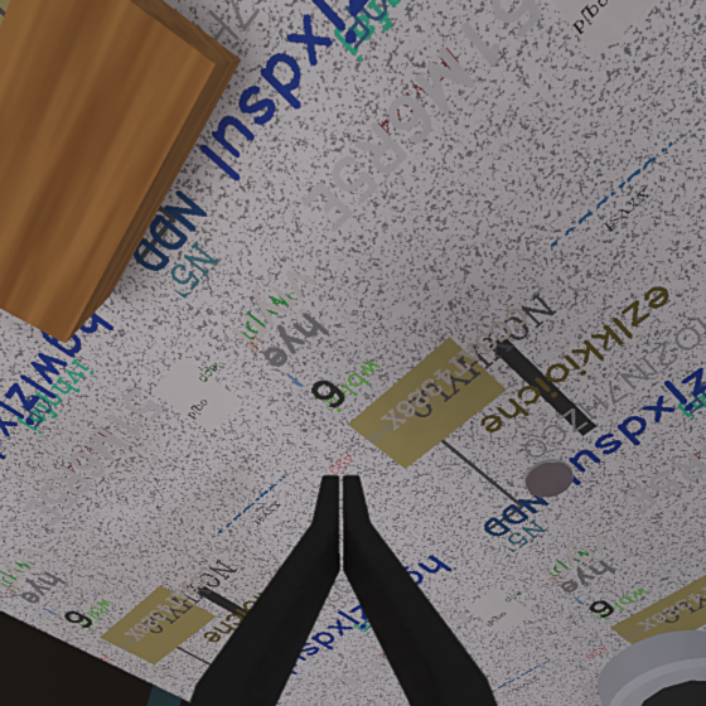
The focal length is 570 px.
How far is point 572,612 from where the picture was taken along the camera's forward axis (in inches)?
12.67

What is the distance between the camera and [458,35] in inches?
7.23

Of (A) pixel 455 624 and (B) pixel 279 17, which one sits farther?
(A) pixel 455 624

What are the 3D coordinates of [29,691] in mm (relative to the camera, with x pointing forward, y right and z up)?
(1702, -972, -1018)

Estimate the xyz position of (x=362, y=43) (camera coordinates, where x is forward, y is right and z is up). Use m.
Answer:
(0.185, 0.003, 0.101)

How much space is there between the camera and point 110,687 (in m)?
1.696

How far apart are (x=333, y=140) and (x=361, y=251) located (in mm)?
42

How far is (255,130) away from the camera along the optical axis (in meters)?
0.197

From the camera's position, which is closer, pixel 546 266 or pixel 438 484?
pixel 546 266

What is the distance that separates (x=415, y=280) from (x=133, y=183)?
0.109 metres

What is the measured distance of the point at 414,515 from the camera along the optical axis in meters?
0.285

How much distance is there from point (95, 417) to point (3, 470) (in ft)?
0.193

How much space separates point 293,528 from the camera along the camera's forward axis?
28.9 centimetres

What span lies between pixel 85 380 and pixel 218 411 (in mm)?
58

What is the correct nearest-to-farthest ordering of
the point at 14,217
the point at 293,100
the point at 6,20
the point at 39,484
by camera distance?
the point at 6,20 → the point at 14,217 → the point at 293,100 → the point at 39,484

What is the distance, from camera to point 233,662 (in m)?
0.098

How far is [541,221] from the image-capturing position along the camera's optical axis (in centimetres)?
21.3
